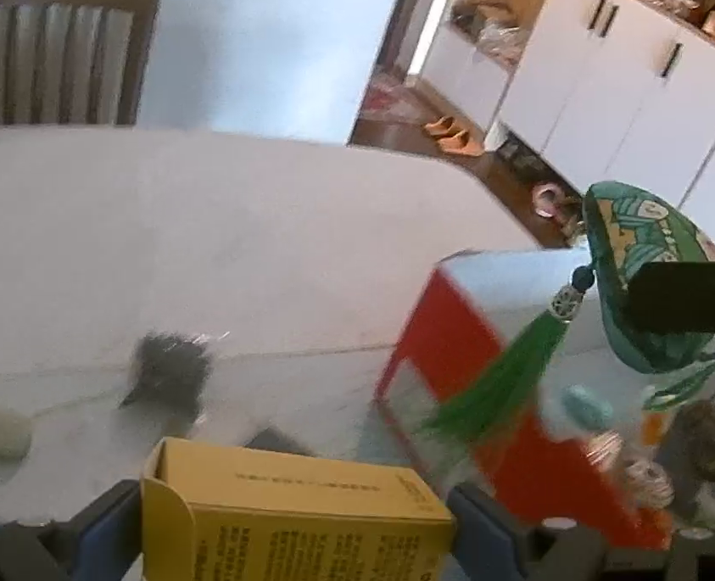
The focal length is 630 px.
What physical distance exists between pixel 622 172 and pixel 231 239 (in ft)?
6.671

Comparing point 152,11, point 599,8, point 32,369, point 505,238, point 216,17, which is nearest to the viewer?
point 32,369

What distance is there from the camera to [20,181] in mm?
451

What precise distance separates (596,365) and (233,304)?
0.301m

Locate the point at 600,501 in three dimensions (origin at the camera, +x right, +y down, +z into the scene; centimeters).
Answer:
(10.8, 9.0, 25.1)

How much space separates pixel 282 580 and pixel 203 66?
1.266 metres

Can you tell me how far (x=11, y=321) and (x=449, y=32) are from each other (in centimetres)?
295.4

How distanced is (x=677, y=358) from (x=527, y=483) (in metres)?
0.148

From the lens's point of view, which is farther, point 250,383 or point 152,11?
point 152,11

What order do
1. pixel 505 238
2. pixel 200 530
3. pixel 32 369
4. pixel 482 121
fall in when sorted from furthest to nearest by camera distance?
pixel 482 121, pixel 505 238, pixel 32 369, pixel 200 530

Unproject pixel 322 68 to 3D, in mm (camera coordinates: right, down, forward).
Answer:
(-71, -499, 1356)

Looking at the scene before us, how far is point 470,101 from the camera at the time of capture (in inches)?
112.57

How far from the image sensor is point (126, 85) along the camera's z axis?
3.424 feet

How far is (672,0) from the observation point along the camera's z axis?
195.2 centimetres

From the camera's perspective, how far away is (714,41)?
1.775m

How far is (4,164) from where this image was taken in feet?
1.519

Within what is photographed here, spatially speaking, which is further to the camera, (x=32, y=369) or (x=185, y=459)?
(x=32, y=369)

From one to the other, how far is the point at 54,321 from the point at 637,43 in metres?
2.259

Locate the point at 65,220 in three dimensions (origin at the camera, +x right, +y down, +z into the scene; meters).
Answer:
(-0.216, -0.055, 0.434)

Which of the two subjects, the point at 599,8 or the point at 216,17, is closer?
the point at 216,17

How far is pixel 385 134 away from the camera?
2625 mm

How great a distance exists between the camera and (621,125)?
2.136 m

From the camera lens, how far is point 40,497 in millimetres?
270
